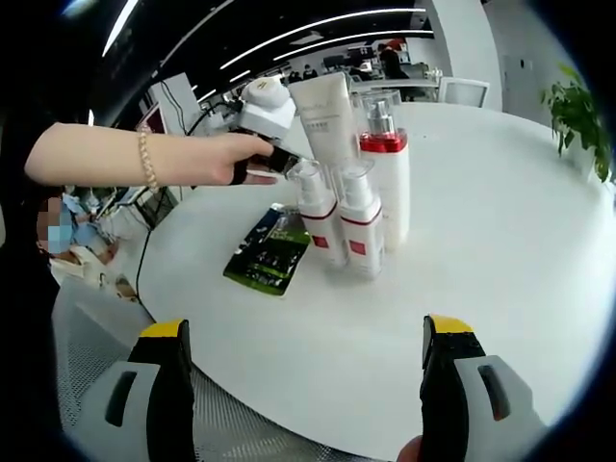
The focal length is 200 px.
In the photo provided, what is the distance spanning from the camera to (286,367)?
0.524 ft

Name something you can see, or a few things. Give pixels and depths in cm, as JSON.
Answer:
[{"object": "white tube", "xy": [327, 115], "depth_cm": 15.8}, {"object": "green sachet", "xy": [270, 249], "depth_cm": 27.8}, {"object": "upright bottles", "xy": [354, 207], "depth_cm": 14.6}]

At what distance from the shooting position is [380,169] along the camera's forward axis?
15.8cm

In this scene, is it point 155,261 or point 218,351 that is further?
point 155,261

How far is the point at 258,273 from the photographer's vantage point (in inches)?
10.01

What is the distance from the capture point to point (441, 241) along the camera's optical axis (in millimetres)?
204

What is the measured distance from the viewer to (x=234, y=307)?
22.9 cm

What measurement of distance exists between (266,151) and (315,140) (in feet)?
0.28

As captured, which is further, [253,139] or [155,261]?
[155,261]

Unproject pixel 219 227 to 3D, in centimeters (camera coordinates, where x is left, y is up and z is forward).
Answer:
(16.9, 0.8, 38.0)

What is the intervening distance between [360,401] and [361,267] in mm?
126

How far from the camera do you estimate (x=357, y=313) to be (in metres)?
0.18

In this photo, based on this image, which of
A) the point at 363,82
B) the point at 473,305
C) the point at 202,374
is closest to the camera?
the point at 473,305

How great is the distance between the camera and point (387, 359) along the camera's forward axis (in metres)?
0.14

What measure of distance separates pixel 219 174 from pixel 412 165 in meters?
0.34

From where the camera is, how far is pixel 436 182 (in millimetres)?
281

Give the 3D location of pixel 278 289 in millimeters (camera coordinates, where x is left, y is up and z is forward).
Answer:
(31, -66, 228)

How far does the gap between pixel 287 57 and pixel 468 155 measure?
17.947 ft
